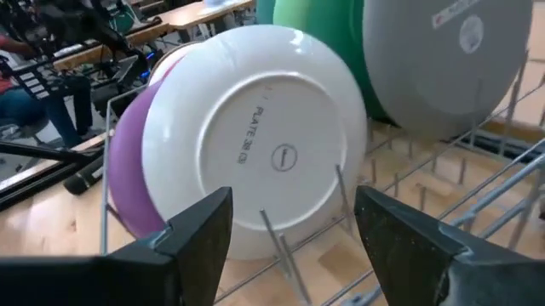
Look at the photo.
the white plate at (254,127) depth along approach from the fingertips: 90 millimeters.
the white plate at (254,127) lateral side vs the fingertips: Left.
